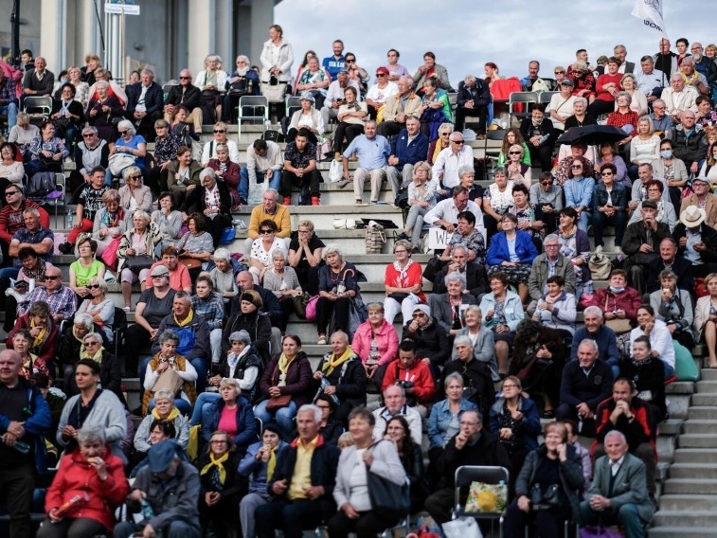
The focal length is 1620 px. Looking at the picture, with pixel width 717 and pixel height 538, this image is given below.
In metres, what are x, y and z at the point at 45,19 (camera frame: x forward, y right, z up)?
(30.50, -5.87, 4.69)

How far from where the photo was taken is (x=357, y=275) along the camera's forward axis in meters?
17.5

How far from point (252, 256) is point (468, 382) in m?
4.05

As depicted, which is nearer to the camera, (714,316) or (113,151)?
(714,316)

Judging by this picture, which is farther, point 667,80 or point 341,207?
point 667,80

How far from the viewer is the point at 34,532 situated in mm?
14326

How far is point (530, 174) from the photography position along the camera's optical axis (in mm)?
19610

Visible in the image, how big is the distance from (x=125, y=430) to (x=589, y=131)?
7367 millimetres

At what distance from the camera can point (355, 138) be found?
2083 centimetres

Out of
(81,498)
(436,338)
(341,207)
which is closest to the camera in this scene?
(81,498)

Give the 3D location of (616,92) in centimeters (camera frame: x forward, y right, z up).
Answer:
(2205, 351, 241)

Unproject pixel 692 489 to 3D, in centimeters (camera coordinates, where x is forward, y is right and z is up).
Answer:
(1457, 301, -198)

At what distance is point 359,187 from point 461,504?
698 centimetres

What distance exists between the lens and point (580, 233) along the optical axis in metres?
17.4

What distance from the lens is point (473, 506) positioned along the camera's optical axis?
1369cm

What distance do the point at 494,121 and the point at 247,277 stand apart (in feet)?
26.0

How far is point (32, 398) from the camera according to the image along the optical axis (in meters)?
14.6

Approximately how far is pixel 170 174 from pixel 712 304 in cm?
725

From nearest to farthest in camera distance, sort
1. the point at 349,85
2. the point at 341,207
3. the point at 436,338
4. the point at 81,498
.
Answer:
the point at 81,498, the point at 436,338, the point at 341,207, the point at 349,85

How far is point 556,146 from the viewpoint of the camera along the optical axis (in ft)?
68.4

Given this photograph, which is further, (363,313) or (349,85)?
(349,85)

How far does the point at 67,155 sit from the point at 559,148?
670cm

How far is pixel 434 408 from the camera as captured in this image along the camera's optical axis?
48.3 ft
